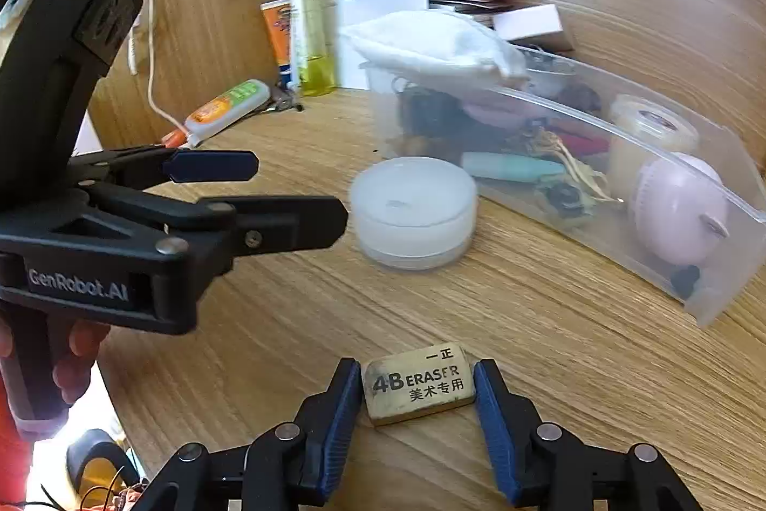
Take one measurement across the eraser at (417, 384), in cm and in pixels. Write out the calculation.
Physical size ≈ 2.4 cm
Opposite edges: (410, 350), (425, 414)
Size in the image = √((425 - 410)² + (414 - 350)²) = 66 px
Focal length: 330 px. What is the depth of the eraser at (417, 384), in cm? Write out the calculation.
Depth = focal length · physical size / size in the image = 330 · 2.4 / 66 = 12.0 cm
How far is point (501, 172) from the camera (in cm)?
17.8
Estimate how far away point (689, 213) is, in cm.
11.2
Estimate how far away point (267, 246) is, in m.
0.09
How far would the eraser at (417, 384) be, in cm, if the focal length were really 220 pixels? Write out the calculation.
Depth = focal length · physical size / size in the image = 220 · 2.4 / 66 = 8.0 cm
